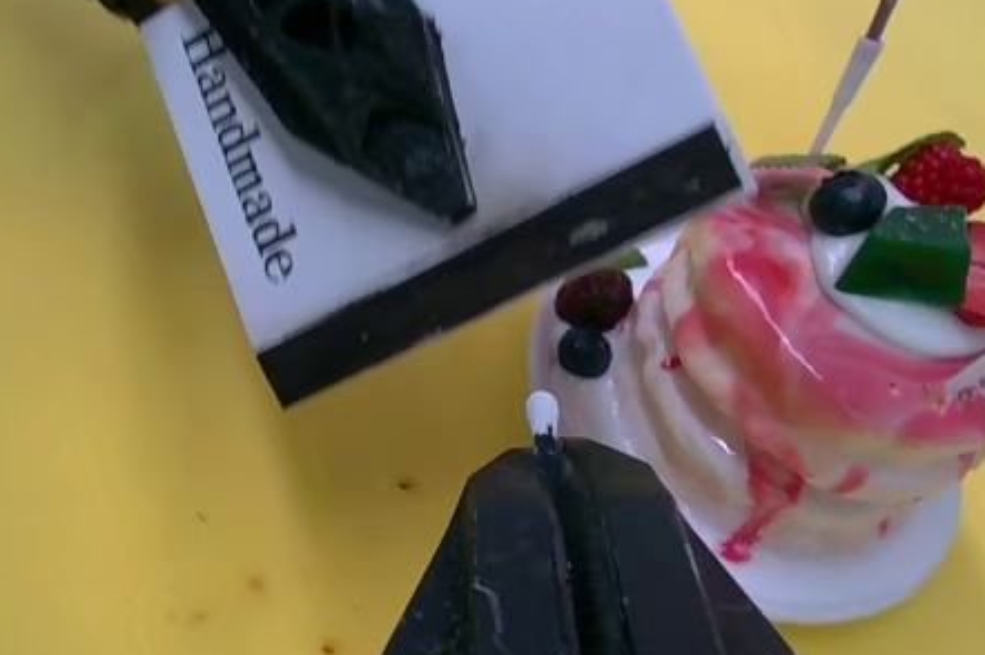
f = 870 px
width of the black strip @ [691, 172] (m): 0.01
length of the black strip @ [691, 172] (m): 0.08
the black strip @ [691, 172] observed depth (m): 0.13
